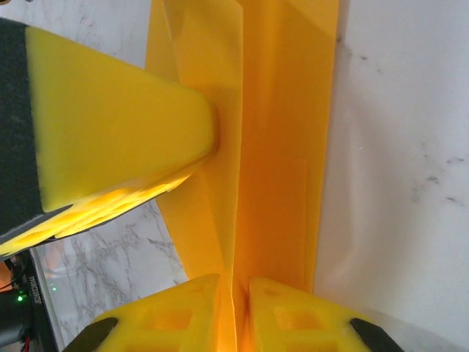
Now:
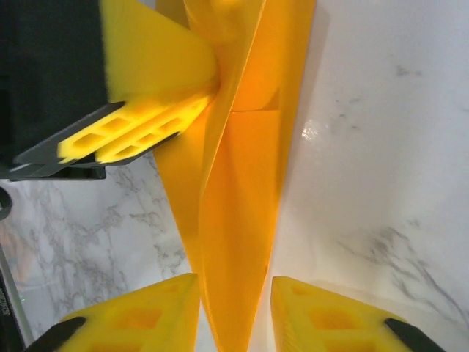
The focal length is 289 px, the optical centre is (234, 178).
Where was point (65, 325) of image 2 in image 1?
on the gripper
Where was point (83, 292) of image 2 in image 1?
[103, 305]
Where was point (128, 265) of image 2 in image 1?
[146, 292]
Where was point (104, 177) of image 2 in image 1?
hidden
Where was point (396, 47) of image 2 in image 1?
out of view
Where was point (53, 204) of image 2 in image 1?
hidden
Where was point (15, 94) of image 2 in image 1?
out of view
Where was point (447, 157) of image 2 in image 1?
out of view
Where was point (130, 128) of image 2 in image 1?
moved
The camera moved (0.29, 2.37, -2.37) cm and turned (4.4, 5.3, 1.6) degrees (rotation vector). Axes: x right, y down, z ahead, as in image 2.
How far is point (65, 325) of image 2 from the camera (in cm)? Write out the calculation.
Match in image 1: it moves with the camera, so can't triangulate
Estimated depth ~ 6.1 cm
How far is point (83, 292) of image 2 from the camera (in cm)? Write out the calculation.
Match in image 1: (103, 305)
Lens distortion: small
Without the rotation = (103, 305) rotated by (-4.4, -5.3, -1.6) degrees = (67, 344)
Parallax in y = 344 - 292 = 52 px
Pixels from centre = 344 - 178 = 166 px
Depth = (focal length * move down - pixels from centre * move ahead) / parallax = (289 * 2.37 - 166 * (-2.37)) / 52 = (684.93 - (-393.42)) / 52 = 1078.35 / 52 = 20.7 cm
